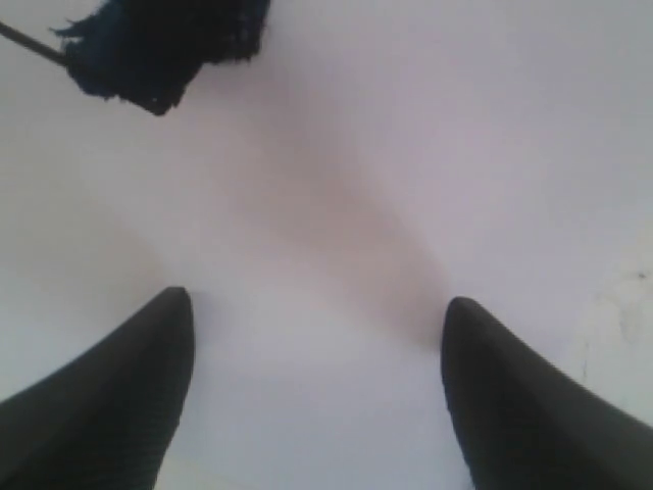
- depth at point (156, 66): 12.4 cm
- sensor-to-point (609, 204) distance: 13.7 cm
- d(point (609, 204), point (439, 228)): 4.7 cm
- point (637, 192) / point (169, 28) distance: 12.8 cm
